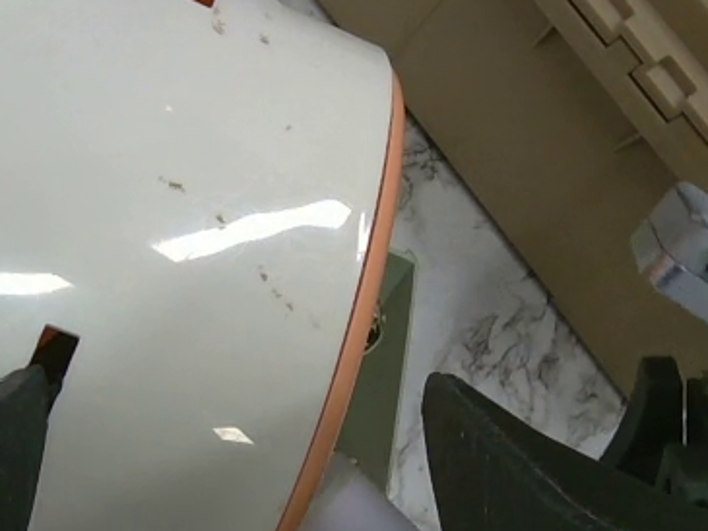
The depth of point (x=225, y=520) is 15.7cm.
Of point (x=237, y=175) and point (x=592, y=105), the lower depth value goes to point (x=237, y=175).
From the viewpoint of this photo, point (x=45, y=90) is 15.8cm away.
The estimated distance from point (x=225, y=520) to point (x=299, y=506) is 1.6cm.
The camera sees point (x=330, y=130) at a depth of 18.7cm.
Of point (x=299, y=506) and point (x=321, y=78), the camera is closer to point (x=299, y=506).
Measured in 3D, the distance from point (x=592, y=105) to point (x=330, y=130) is 30.4cm.
